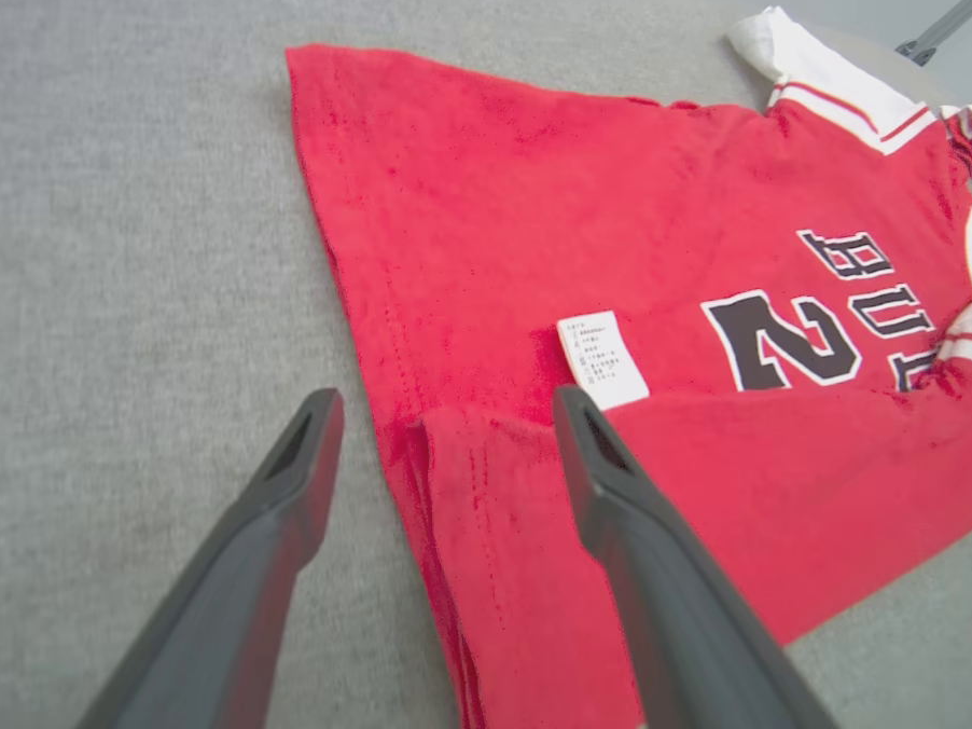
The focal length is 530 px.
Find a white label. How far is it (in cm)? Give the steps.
Position in the image: (608, 376)
Edge pixels: (580, 316), (621, 405)
Size in pixels = √((621 − 580)² + (405 − 316)²) = 98 px
Real size ≈ 3.2 cm
Distance = focal length × real size / size in pixels = 530 × 3.2 / 98 = 17.3 cm
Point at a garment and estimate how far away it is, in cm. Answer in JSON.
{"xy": [771, 234], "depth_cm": 24.4}
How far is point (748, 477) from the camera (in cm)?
18.2
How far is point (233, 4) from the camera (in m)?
0.206
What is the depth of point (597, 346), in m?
0.176
